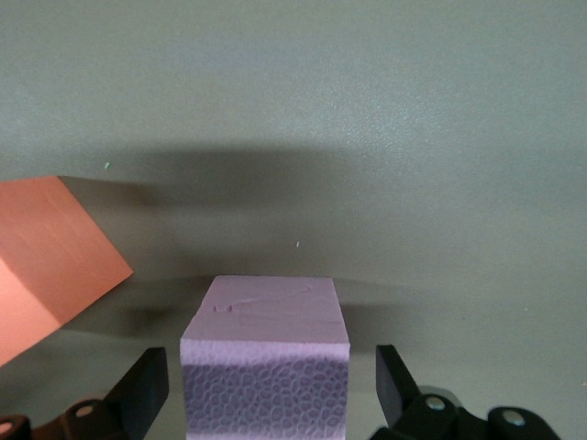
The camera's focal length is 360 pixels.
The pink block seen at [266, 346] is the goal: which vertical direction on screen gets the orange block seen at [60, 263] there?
Down.
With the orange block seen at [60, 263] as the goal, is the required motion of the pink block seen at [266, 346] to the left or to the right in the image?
Left.
